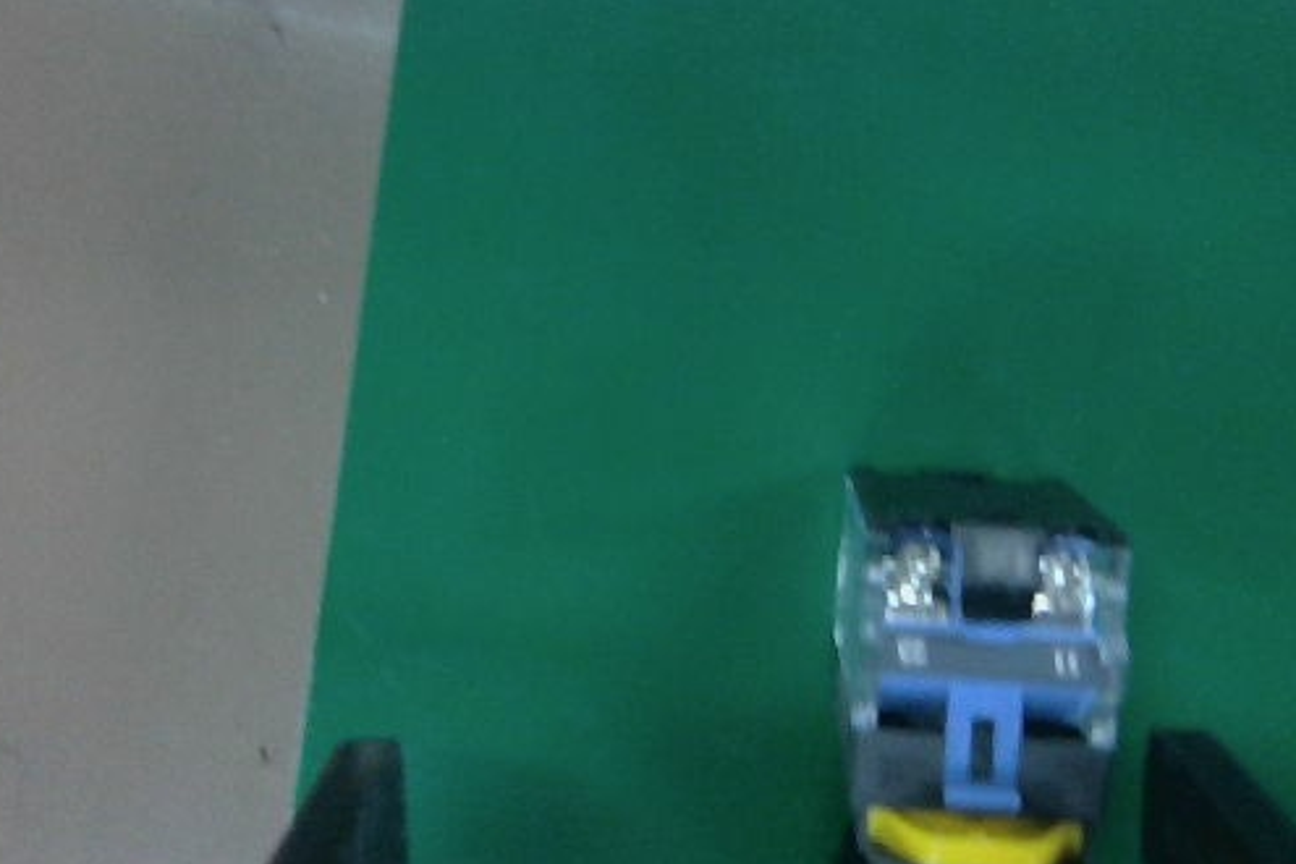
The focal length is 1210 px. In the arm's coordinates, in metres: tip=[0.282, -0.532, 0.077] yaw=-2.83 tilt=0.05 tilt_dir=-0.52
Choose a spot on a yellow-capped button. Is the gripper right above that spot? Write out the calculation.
Yellow-capped button: pixel (943, 841)
Spot straight below the gripper: (768, 752)
Offset right in the picture ≈ 0.020 m
Offset up in the picture ≈ 0.000 m
Picture right, in the arm's axes = (cos(yaw), sin(yaw)) = (cos(-2.83), sin(-2.83)) = (-0.952, -0.307)
Picture up, in the arm's axes = (-sin(yaw), cos(yaw)) = (0.307, -0.952)
Move = offset right × picture right + offset up × picture up = 0.020 × (-0.952, -0.307) + 0.000 × (0.307, -0.952) = (-0.019, -0.006) m
Target = tip + move = (0.282, -0.532) + (-0.019, -0.006) = (0.263, -0.538) m
Distance to move = √((-0.019)² + (-0.006)²) = 0.01992 m
Lined up (within 0.02 m)? 0.01992 < 0.02, so yes
